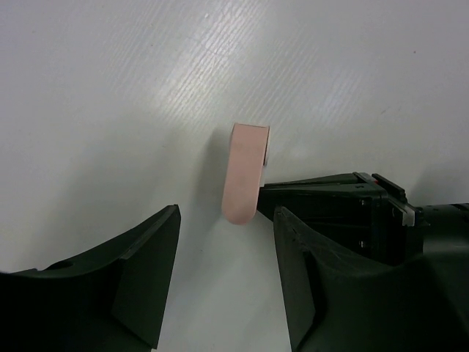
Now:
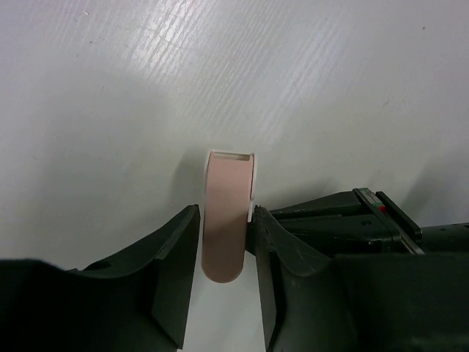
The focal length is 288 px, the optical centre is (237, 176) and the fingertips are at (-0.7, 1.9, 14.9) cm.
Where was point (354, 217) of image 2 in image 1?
[350, 184]
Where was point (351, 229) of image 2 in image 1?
[346, 190]
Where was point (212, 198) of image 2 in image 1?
[235, 150]
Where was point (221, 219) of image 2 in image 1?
[238, 168]
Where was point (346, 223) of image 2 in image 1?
[343, 187]
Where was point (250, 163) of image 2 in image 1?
[266, 129]
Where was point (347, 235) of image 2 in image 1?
[343, 192]
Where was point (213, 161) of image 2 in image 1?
[237, 127]
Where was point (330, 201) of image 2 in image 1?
[332, 177]
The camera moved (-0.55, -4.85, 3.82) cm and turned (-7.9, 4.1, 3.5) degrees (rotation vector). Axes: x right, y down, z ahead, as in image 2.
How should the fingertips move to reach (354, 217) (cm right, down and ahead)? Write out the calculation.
Same point in image 1: (350, 184)
Lens distortion: small
Without the rotation = (350, 184) rotated by (7.9, -4.1, -3.5) degrees = (327, 138)
Disparity in y = 138 - 217 = -79 px
Pixels from centre = 138 - 176 = -38 px
Depth = (focal length · move down - pixels from centre · move ahead) / disparity = (288 · (-4.85) - (-38) · 3.82) / (-79) = (-1396.8 - (-145.16)) / (-79) = -1251.64 / (-79) = 15.8 cm
Right of the camera = (x - centre x) · depth / focal length = (354 - 237) · 15.8 / 288 = 6.4 cm
Down from the camera = (y - centre y) · depth / focal length = (217 - 176) · 15.8 / 288 = 2.2 cm
Offset = (right, down, depth) - fingertips = (6.4, 2.2, 15.8) - (-0.7, 1.9, 14.9) = (7.1, 0.3, 0.9) cm
Between the fingers? no
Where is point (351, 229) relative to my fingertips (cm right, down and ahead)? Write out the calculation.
Same point in image 1: (346, 190)
Lens distortion: small
Without the rotation = (346, 190) rotated by (7.9, -4.1, -3.5) degrees = (323, 144)
Disparity in y = 144 - 229 = -85 px
Pixels from centre = 144 - 176 = -32 px
Depth = (focal length · move down - pixels from centre · move ahead) / disparity = (288 · (-4.85) - (-32) · 3.82) / (-85) = (-1396.8 - (-122.24)) / (-85) = -1274.56 / (-85) = 15.0 cm
Right of the camera = (x - centre x) · depth / focal length = (351 - 237) · 15.0 / 288 = 5.9 cm
Down from the camera = (y - centre y) · depth / focal length = (229 - 176) · 15.0 / 288 = 2.8 cm
Offset = (right, down, depth) - fingertips = (5.9, 2.8, 15.0) - (-0.7, 1.9, 14.9) = (6.6, 0.9, 0.1) cm
Between the fingers? no
